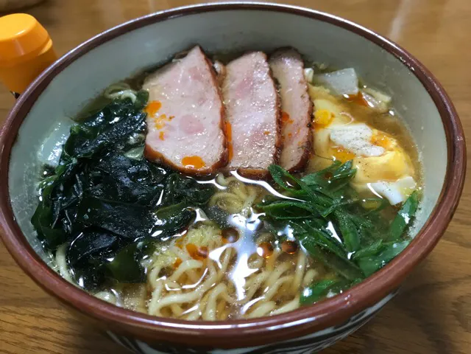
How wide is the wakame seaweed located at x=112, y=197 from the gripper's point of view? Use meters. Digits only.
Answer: 0.078
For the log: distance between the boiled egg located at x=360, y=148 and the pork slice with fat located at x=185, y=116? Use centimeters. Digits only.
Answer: 7.8
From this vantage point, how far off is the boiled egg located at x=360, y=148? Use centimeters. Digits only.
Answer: 27.2
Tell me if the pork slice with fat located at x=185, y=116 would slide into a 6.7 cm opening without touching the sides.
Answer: yep
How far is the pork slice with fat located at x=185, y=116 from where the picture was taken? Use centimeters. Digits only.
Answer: 29.4
